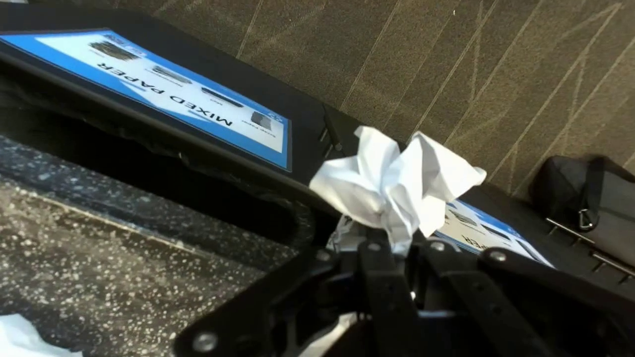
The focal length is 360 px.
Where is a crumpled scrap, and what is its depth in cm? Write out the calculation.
Location: (392, 183)
Edge pixels: (363, 225), (429, 137)
Apparent span = √((429 - 363)² + (225 - 137)²) = 110 px
Physical span ≈ 4.5 cm
Distance from the camera = focal length · physical span / apparent span = 360 · 4.5 / 110 = 14.7 cm
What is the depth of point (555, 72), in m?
1.049
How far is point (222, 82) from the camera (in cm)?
58.4
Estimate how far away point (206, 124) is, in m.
0.382
